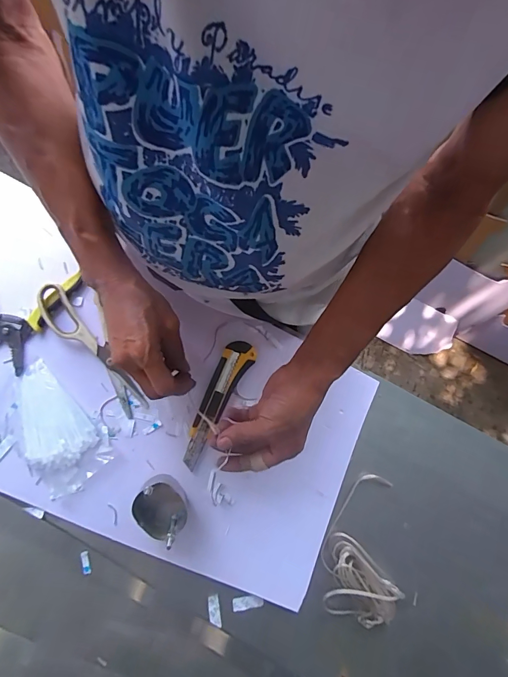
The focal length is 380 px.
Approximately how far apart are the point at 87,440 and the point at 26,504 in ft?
0.338

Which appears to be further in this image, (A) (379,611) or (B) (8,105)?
(A) (379,611)

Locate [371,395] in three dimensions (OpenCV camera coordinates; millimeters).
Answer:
(167, 81, 540)

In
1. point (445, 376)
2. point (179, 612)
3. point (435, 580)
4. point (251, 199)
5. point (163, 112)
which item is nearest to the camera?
point (163, 112)

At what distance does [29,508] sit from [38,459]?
60mm

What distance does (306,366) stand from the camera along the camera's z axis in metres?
0.395

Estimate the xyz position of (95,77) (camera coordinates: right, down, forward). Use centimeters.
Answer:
(-8.7, -14.3, 20.9)

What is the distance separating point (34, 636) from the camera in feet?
1.493

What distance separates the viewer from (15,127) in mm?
323

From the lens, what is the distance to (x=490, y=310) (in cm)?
127.4

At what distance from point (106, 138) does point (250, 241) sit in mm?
119

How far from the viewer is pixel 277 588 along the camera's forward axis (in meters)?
0.482

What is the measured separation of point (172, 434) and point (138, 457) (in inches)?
1.97

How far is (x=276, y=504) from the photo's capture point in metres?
0.502

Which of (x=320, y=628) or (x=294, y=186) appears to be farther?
(x=320, y=628)

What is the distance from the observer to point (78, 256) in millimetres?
374

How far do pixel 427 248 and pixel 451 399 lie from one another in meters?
1.233

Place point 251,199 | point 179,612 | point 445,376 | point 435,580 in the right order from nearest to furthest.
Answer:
point 251,199, point 179,612, point 435,580, point 445,376

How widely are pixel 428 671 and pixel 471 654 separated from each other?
2.44 inches

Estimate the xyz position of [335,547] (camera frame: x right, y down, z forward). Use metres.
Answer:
(0.108, 0.277, 0.505)

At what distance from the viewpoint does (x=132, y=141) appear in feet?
0.804

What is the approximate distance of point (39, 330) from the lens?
1.556 feet

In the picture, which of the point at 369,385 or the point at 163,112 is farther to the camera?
the point at 369,385
